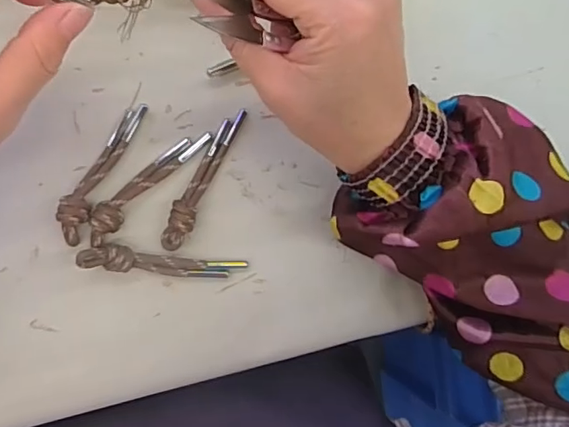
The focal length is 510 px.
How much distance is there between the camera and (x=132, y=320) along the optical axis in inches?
11.31

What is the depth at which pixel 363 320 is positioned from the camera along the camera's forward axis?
0.313 m

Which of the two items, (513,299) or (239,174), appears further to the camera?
(239,174)

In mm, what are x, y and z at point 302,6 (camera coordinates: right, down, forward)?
(7, -80, 199)

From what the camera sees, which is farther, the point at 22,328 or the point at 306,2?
the point at 22,328

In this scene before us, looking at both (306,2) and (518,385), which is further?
(518,385)

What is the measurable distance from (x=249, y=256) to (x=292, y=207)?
0.130 feet

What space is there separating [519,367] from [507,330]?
0.099 feet

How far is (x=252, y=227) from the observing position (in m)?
0.305

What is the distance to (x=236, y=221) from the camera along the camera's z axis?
0.302 meters

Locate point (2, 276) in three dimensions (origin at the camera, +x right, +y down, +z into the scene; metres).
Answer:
(-0.156, 0.035, 0.273)

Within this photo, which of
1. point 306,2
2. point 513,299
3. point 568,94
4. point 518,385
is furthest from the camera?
point 568,94

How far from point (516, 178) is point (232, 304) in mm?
164

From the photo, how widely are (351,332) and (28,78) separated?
8.70 inches

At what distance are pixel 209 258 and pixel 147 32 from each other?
135 millimetres

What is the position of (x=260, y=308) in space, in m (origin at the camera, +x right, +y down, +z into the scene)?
(-0.014, 0.056, 0.301)

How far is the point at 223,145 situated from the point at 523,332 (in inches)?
7.56

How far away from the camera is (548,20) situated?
354 mm

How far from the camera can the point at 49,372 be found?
276 millimetres

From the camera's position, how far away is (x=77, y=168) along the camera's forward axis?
0.284 meters

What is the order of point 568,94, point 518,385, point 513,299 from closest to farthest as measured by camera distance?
point 513,299, point 518,385, point 568,94

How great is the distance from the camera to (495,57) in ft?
1.134

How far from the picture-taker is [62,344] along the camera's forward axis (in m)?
0.278
